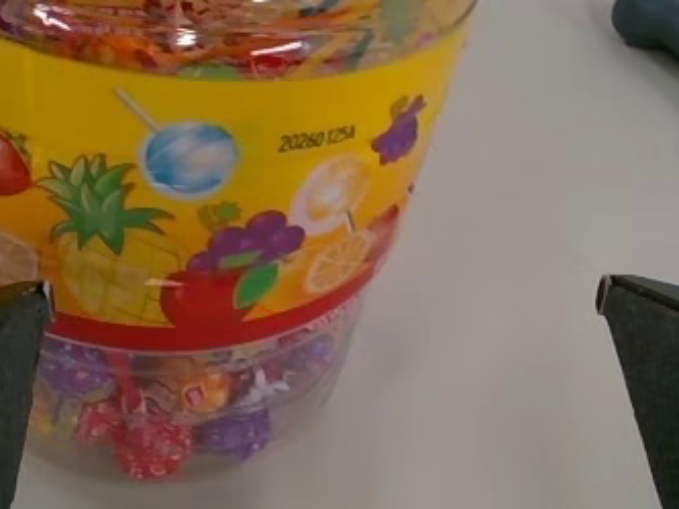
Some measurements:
The picture puts the spot at <329, 186> at a depth of 16 centimeters.
Seen from the camera, the jar at <188, 64> lies at a depth of 13 centimeters.
Measured in 3D, the distance from the jar at <188, 64> to the spot at <329, 186> is 4 centimeters.
The scene depth at the spot at <319, 245> is 17 centimeters.
